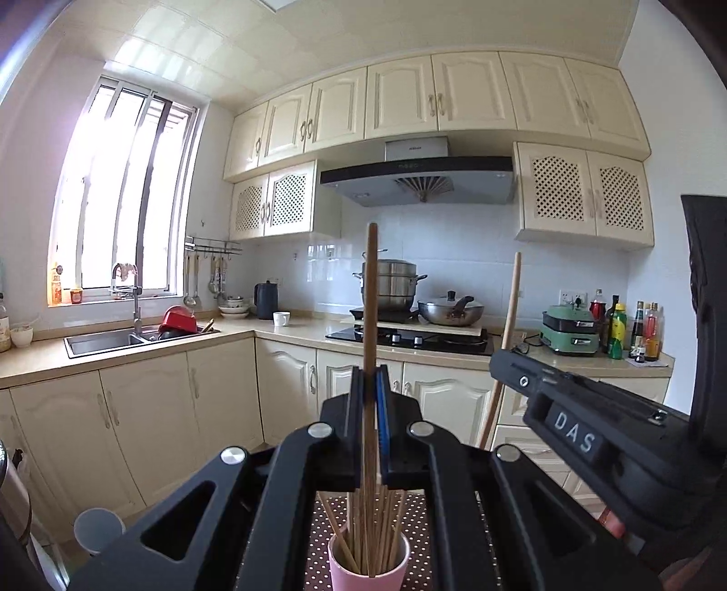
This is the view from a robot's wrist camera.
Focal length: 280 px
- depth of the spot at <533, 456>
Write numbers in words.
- eighty-nine centimetres
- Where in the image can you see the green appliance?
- <570, 334>
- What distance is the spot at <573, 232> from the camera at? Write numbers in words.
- ninety-nine centimetres
